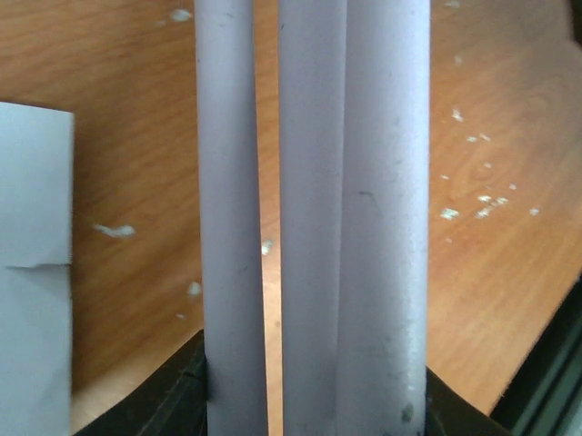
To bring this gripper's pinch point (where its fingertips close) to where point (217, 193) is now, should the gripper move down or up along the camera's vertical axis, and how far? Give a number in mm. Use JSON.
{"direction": "up", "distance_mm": 40}

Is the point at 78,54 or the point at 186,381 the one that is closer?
the point at 186,381

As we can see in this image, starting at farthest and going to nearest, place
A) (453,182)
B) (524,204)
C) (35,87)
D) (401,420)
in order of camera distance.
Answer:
(524,204)
(453,182)
(35,87)
(401,420)

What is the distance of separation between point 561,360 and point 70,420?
311 mm

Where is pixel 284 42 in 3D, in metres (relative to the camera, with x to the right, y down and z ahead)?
(-0.001, -0.033, 0.065)

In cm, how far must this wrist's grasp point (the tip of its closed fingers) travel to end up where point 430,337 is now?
12.0

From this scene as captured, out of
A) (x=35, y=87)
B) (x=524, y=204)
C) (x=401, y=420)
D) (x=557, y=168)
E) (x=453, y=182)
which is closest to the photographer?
(x=401, y=420)

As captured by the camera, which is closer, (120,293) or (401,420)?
(401,420)

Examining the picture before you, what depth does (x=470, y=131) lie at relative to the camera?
199 mm

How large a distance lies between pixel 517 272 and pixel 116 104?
0.807 ft

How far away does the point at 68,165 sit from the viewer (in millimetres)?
98

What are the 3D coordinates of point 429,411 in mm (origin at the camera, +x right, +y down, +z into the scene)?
(25, 33, 61)

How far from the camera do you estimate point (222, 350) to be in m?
0.07

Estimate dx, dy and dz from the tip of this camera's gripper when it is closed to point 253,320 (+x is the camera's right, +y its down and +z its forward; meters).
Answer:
(-0.009, -0.014, -0.021)

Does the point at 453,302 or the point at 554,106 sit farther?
the point at 554,106

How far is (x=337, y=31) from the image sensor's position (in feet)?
0.21

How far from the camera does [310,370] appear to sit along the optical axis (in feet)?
0.23

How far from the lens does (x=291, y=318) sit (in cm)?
7.1

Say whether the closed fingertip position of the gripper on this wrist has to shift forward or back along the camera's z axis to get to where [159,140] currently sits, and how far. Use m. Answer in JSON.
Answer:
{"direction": "forward", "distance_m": 0.019}

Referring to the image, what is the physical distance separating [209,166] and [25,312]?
0.219 feet

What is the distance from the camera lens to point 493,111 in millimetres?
211

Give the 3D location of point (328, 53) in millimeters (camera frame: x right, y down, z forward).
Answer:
(7, -30, 63)

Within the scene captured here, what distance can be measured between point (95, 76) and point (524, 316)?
27.4cm

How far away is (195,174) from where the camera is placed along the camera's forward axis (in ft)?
0.39

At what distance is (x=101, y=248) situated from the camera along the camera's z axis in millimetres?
106

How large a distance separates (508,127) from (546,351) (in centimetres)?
16.2
